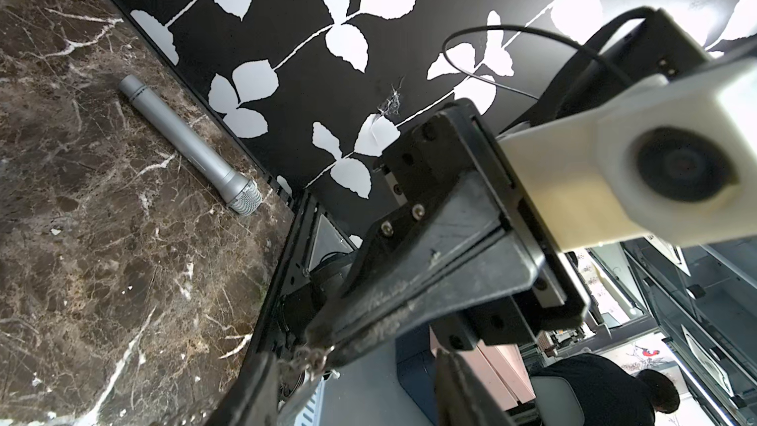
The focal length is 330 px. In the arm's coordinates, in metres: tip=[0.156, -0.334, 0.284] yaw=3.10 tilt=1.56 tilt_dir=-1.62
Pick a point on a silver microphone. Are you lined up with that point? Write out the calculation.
Silver microphone: pixel (237, 188)
Going straight down, the gripper lands at: (356, 367)
Gap right in the picture ≈ 0.007 m (measured in the arm's xy plane; from this camera angle, the point appears left of the landing spot)
Gap up in the picture ≈ 0.360 m
Picture right, in the arm's axes = (cos(yaw), sin(yaw)) = (cos(3.10), sin(3.10)) = (-0.999, 0.042)
Picture up, in the arm's axes = (-sin(yaw), cos(yaw)) = (-0.042, -0.999)
Move = gap right × picture right + gap up × picture up = 0.007 × (-0.999, 0.042) + 0.360 × (-0.042, -0.999) = (-0.022, -0.359) m
Goal = tip + move = (0.156, -0.334) + (-0.022, -0.359) = (0.134, -0.693) m
Length of the move = √((-0.022)² + (-0.359)²) = 0.360 m
Lined up (within 0.02 m)? 0.360 ≥ 0.02, so no
